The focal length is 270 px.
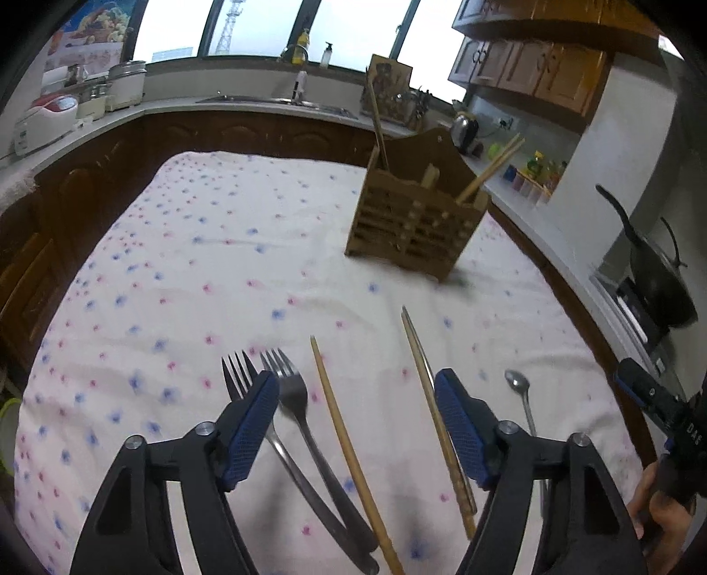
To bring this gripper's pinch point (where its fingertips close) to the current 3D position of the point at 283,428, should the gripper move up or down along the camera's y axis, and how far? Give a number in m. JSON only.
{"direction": "down", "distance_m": 0.066}

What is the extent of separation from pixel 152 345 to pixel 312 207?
13.53 inches

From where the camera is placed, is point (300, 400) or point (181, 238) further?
point (181, 238)

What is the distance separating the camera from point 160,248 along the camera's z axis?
11.41 inches

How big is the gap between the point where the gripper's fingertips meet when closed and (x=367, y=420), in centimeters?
11.0

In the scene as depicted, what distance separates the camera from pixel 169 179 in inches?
16.80

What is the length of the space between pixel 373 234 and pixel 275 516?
1.055 feet

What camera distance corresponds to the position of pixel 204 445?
0.061 metres

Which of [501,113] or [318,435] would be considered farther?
[501,113]

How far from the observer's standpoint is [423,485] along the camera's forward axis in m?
0.180

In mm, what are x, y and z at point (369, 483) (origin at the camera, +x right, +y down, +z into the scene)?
(11, 140, 174)

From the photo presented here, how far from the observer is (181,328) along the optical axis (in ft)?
0.735

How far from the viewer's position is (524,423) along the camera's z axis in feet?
0.808

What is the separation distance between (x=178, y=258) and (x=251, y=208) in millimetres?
165

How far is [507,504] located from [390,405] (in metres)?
0.194

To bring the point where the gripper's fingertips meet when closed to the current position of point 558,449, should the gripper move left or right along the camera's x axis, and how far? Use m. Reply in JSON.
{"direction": "right", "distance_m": 0.064}

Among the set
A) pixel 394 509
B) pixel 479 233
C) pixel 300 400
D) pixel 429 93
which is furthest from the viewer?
pixel 429 93

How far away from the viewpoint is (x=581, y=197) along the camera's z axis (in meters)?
0.739

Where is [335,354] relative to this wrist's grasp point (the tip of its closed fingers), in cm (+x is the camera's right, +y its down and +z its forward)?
(-1.8, 1.9, 12.8)

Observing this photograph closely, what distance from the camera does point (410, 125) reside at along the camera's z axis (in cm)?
150.3

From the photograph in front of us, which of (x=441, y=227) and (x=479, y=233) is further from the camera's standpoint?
(x=479, y=233)

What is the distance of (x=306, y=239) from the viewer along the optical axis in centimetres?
38.5

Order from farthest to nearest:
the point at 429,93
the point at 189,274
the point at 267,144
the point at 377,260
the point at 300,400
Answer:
the point at 429,93 > the point at 267,144 > the point at 377,260 > the point at 189,274 > the point at 300,400

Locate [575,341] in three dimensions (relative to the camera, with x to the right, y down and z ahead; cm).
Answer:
(42.8, 8.4, 40.4)

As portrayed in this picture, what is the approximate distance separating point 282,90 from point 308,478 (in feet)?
6.449

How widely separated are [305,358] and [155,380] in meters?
0.140

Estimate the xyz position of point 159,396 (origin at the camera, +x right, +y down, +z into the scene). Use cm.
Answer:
(-15.8, 8.0, 17.0)
